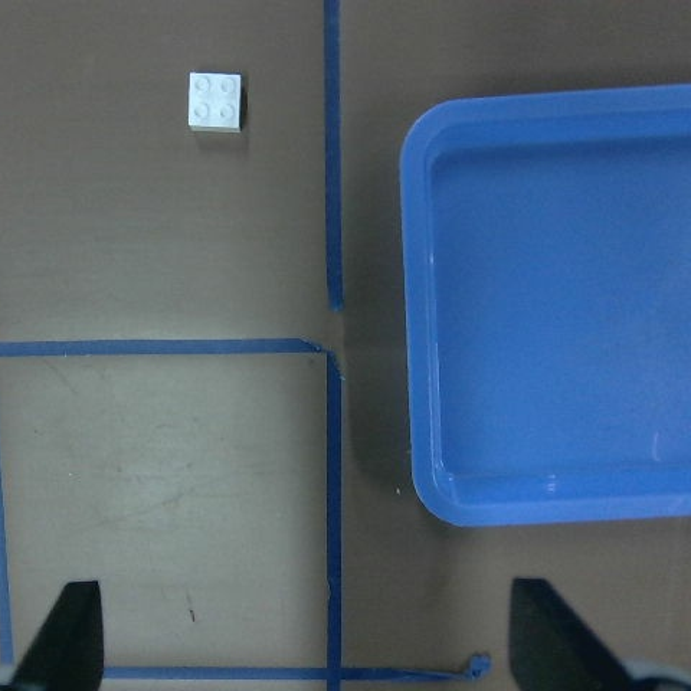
Give the sideways, vertical and forward/back distances from the fingertips to the blue tray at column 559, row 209. Give it in cm.
=> Right by 17.8 cm, then up by 11.7 cm, then forward by 27.3 cm
